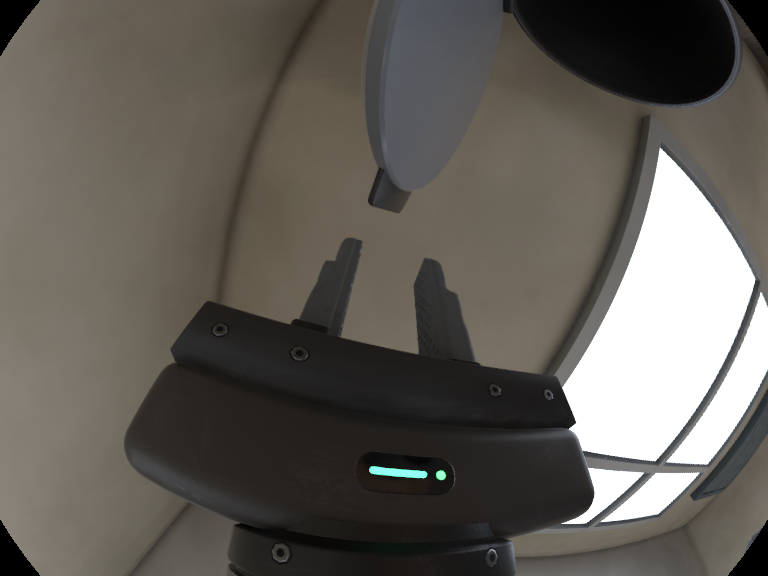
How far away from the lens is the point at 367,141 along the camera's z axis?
424 millimetres

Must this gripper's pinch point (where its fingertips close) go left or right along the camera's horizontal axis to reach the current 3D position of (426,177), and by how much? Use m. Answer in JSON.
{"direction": "right", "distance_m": 0.036}

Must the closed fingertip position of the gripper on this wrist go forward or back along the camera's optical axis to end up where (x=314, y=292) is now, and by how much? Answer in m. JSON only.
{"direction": "back", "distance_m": 0.055}

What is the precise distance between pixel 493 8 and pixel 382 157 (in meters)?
0.202

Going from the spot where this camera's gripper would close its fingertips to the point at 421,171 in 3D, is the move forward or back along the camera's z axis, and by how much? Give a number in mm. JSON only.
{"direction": "forward", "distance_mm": 61}

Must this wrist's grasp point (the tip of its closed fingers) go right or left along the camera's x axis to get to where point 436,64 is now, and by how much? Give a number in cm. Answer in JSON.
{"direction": "right", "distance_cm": 3.0}

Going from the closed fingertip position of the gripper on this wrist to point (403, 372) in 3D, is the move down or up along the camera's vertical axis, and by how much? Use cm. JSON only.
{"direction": "down", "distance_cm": 3.4}

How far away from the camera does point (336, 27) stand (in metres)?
0.365

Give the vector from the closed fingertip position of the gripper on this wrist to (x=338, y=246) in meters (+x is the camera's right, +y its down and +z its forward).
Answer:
(-0.085, -0.061, 0.329)

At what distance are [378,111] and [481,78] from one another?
20.3 cm

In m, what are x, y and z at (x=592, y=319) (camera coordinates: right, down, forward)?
(0.383, 0.058, 0.391)

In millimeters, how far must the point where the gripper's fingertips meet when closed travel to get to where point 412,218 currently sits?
315

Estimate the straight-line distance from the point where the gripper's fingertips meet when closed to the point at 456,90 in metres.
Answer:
0.164

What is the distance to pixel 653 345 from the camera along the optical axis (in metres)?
0.393

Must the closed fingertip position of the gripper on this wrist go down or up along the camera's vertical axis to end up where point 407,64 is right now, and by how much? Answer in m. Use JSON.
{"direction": "up", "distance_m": 0.100}

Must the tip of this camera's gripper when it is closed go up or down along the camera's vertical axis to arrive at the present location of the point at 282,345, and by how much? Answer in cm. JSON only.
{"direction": "down", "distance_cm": 2.7}

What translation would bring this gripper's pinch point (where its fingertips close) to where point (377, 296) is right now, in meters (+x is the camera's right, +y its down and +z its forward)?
(-0.015, 0.029, 0.339)

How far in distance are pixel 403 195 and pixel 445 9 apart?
0.494 feet

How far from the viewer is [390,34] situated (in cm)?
8.1

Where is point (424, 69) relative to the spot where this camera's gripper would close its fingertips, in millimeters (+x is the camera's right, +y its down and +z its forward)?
(20, -113, -32)
